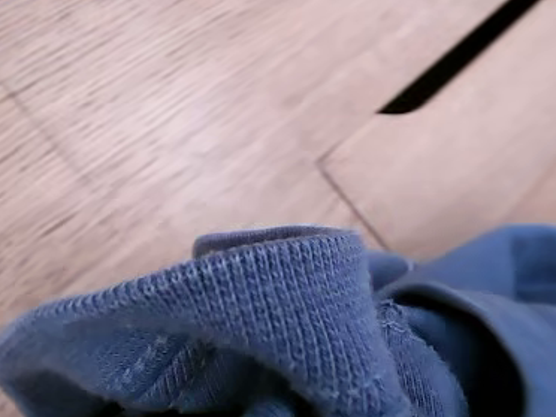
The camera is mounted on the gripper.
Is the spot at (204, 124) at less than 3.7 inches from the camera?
no

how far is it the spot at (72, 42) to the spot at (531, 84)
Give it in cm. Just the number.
23.5

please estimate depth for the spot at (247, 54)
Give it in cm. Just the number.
23.1

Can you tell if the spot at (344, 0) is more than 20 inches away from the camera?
no

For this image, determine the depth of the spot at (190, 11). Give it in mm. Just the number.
226

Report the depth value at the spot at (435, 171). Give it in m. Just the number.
0.250

